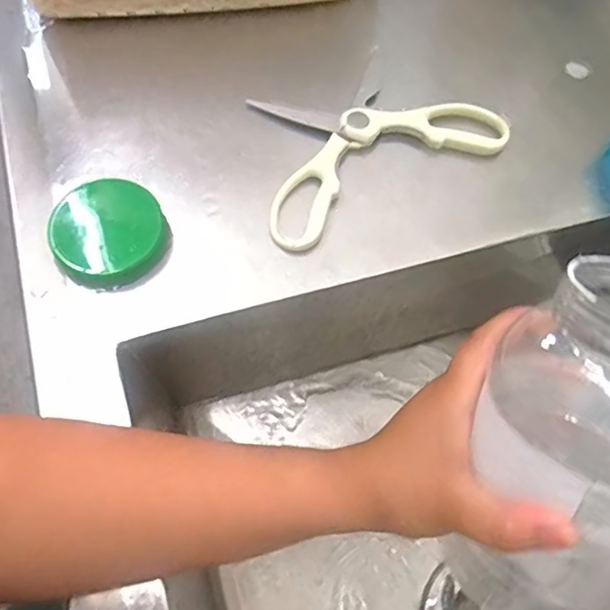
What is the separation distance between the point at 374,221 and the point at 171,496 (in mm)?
226

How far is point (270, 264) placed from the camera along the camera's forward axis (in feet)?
1.226

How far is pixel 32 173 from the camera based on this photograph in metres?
0.393

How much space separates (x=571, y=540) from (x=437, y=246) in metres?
0.209

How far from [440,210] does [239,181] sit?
0.141 m

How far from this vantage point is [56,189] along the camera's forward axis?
15.25 inches

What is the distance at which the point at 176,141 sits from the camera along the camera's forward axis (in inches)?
16.05

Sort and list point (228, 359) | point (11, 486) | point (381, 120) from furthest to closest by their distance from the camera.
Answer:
point (228, 359) → point (381, 120) → point (11, 486)

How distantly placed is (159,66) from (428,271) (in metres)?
0.257

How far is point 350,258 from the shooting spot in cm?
38.1

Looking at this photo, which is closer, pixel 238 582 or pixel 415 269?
pixel 415 269

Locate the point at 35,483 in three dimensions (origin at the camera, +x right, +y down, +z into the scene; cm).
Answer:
(-11.6, 7.7, 24.5)

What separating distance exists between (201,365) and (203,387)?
0.062 m

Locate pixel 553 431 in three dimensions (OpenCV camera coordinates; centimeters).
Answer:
(13.7, 7.0, 31.4)

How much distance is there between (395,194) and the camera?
40.4 cm

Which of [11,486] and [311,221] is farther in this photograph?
[311,221]

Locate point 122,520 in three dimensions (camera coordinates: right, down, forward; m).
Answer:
(-0.081, 0.095, 0.252)

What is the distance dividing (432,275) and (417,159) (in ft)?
0.281

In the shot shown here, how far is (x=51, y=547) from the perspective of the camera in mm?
244

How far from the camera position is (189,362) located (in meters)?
0.431

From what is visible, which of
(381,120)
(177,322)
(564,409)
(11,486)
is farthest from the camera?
(381,120)

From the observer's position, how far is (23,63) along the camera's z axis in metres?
0.437

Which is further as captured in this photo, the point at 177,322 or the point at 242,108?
the point at 242,108
